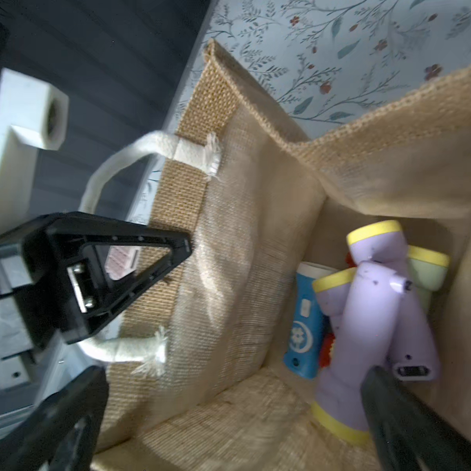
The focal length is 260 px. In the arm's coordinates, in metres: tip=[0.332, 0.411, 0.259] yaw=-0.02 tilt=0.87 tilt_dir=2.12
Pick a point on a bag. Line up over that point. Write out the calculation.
Bag: at (203, 419)
Where the gripper would land: (357, 328)
Error right in the image ≈ -0.103 m
Error up in the image ≈ -0.064 m
Image right, in the arm's axes = (cos(yaw), sin(yaw)) = (cos(-0.02), sin(-0.02)) = (1.000, -0.020)
Image up, in the arm's axes = (-sin(yaw), cos(yaw)) = (0.020, 1.000)
Move = error right · image right + error up · image up = -0.103 · (1.000, -0.020) + (-0.064) · (0.020, 1.000) = (-0.104, -0.062) m
New position = tip + move = (0.332, 0.411) + (-0.104, -0.062) = (0.228, 0.349) m
Distance to move = √((-0.104)² + (-0.062)²) = 0.121 m
Lined up already (within 0.02 m)? 0.121 ≥ 0.02, so no
